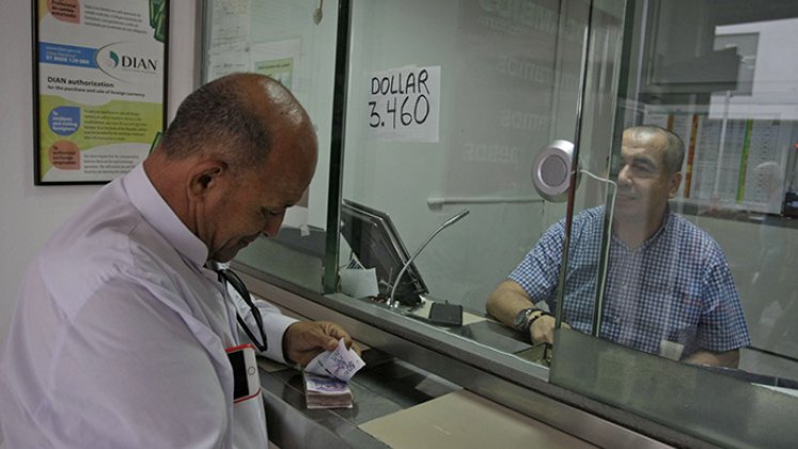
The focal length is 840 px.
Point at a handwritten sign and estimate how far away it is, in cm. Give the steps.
Pixel: (404, 105)
Edges: (377, 139), (435, 66)
Span in the image = √((435 − 377)² + (139 − 66)²) = 93 px
Physical span ≈ 28.2 cm
Depth = focal length × physical span ÷ span in the image = 840 × 28.2 ÷ 93 = 254.7 cm
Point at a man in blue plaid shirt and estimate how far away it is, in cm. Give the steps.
Pixel: (641, 269)
Edges: (530, 252), (733, 284)
Span in the image = √((733 − 530)² + (284 − 252)²) = 206 px
Physical span ≈ 47.9 cm
Depth = focal length × physical span ÷ span in the image = 840 × 47.9 ÷ 206 = 195.3 cm
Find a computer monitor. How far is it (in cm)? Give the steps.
Pixel: (380, 251)
Edges: (344, 200), (418, 303)
Span in the image = √((418 − 344)² + (303 − 200)²) = 127 px
Physical span ≈ 41.4 cm
Depth = focal length × physical span ÷ span in the image = 840 × 41.4 ÷ 127 = 273.8 cm
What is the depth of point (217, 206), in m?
1.719
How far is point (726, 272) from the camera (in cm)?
210.8
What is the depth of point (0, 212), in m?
2.676
